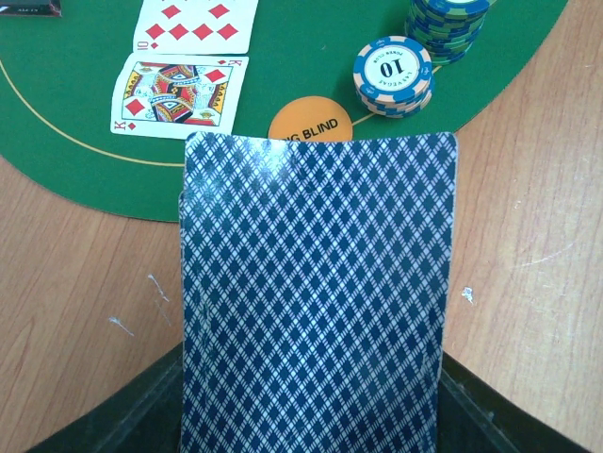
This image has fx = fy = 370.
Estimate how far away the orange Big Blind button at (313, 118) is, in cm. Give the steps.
Physical size ~ 4.5 cm
Endpoints: (273, 118), (350, 118)
Apparent size = 350 - 273 = 77 px
Depth = focal length * physical size / apparent size = 370 * 4.5 / 77 = 21.6 cm
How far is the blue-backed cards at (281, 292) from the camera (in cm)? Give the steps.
Physical size ~ 5.5 cm
Endpoints: (183, 292), (448, 292)
Apparent size = 448 - 183 = 265 px
Depth = focal length * physical size / apparent size = 370 * 5.5 / 265 = 7.7 cm
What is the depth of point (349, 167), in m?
0.08
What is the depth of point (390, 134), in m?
0.21
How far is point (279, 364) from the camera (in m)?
0.08
